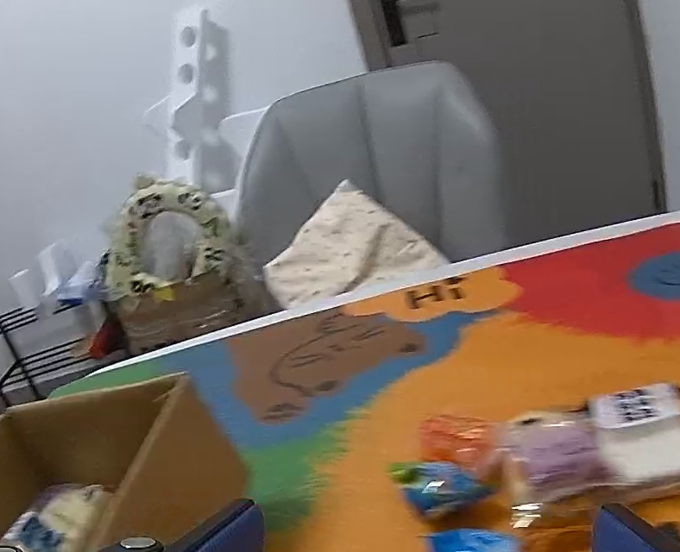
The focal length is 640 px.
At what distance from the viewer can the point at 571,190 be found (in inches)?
79.45

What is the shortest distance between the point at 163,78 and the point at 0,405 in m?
1.516

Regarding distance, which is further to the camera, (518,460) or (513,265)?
(513,265)

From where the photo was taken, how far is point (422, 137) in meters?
1.123

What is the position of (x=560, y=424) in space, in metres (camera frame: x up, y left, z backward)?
(-0.072, -0.108, -0.298)

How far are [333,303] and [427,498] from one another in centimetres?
34.9

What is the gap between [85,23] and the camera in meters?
1.887

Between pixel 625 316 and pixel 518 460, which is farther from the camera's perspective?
pixel 625 316

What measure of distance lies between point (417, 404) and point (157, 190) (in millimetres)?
1447

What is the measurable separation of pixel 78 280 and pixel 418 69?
1422 millimetres

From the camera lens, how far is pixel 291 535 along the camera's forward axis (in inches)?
13.73

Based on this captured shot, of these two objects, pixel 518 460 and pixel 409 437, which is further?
pixel 409 437

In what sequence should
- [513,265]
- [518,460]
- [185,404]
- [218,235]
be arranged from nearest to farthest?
1. [518,460]
2. [185,404]
3. [513,265]
4. [218,235]

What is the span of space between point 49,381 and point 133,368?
6.553ft

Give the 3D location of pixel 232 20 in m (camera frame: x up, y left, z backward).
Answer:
(0.795, 0.347, -1.880)

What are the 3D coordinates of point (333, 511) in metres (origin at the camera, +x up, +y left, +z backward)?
(-0.136, 0.006, -0.357)

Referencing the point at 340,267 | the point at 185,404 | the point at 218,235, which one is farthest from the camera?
the point at 218,235

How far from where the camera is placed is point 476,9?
5.987ft

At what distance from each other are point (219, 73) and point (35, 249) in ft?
3.047

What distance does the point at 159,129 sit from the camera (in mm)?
1927

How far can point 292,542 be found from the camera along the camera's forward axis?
34.3cm

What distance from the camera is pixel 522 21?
5.990 feet

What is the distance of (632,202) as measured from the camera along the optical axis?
201.2 centimetres
